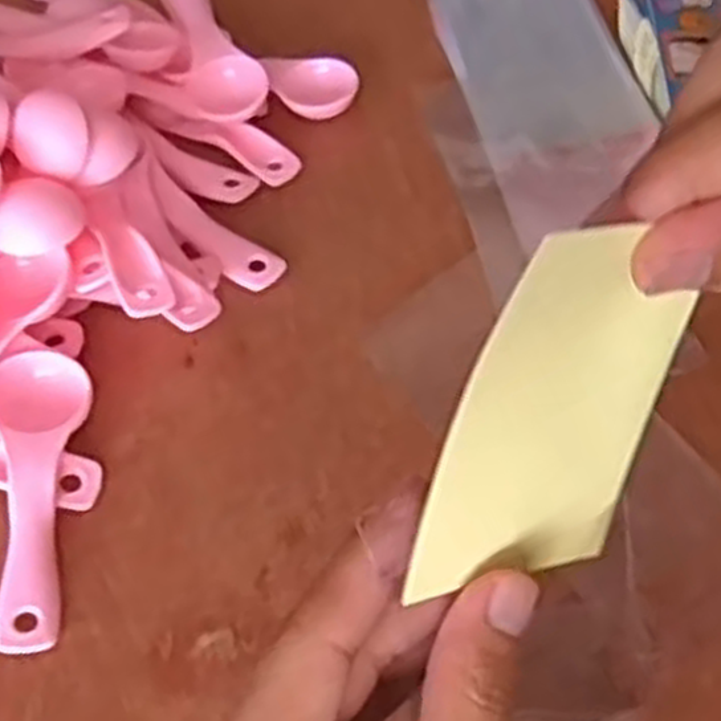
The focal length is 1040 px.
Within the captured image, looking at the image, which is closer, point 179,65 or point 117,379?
point 117,379

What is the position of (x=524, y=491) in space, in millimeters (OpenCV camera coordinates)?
(37, 30, 234)

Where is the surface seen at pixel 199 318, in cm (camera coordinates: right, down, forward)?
(-6.3, -1.6, 42.9)

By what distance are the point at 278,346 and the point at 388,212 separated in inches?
3.47

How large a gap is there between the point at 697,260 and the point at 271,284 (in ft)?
0.91

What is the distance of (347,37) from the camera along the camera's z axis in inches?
22.32

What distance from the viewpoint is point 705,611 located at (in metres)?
0.34

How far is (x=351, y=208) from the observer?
0.49 m

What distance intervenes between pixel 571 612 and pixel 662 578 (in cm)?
3.4

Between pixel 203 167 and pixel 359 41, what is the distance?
4.88 inches

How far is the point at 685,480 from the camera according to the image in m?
0.37

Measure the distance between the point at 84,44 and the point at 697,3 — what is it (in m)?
0.29

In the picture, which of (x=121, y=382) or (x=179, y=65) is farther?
(x=179, y=65)

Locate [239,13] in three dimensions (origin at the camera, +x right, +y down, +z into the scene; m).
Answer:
(-0.065, -0.189, 0.599)

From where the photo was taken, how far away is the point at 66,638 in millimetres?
366

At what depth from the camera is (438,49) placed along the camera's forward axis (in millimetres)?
543

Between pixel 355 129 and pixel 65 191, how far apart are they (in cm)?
14.8

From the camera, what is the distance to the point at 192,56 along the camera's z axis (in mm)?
525

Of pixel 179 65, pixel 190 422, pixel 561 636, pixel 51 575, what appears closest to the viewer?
pixel 561 636

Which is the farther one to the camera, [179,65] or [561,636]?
[179,65]

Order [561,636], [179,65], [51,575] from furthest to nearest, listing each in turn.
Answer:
[179,65] → [51,575] → [561,636]

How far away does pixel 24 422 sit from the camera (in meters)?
0.40

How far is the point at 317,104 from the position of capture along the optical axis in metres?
0.52
